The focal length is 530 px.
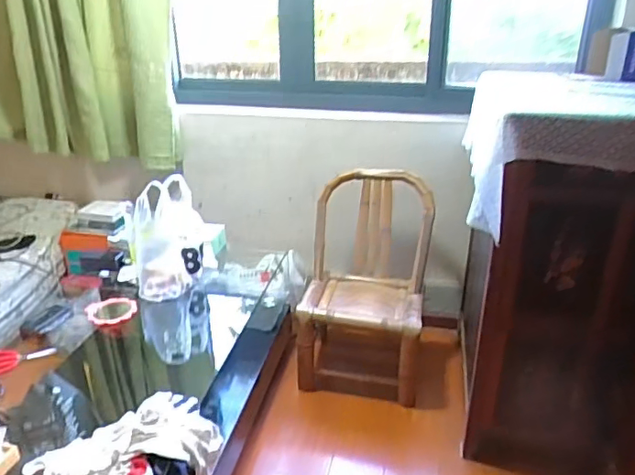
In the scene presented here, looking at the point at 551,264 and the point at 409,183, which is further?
the point at 409,183

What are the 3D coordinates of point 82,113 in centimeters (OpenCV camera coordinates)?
(-95.2, -50.4, 214.8)

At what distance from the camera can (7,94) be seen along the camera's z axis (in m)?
2.274

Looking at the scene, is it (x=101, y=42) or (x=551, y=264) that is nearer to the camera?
(x=551, y=264)

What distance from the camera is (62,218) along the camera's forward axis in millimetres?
2305

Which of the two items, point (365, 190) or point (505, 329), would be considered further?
point (365, 190)

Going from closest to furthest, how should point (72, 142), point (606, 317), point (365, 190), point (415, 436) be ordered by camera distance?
1. point (606, 317)
2. point (415, 436)
3. point (365, 190)
4. point (72, 142)

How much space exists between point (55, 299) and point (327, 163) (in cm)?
127.4

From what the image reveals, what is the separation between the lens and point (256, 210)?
2289 mm

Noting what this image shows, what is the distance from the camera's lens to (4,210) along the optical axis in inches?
92.73

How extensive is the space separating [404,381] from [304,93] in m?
1.240

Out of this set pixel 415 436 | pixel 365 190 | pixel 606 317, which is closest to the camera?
pixel 606 317

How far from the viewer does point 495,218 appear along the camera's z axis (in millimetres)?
1215

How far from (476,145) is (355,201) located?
506 mm

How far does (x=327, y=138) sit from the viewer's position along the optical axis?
213.6 cm

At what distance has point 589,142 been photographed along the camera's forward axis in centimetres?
111.9

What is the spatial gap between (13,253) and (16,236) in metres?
0.114

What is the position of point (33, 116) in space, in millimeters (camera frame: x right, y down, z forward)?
(-1193, -508, 2232)

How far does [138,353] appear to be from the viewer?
2.656m

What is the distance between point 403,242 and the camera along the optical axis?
6.227 feet

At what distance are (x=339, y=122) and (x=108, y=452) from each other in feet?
4.892

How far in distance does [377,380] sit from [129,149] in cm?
140.3

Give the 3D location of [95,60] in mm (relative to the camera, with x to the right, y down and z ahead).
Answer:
(-878, -701, 2105)
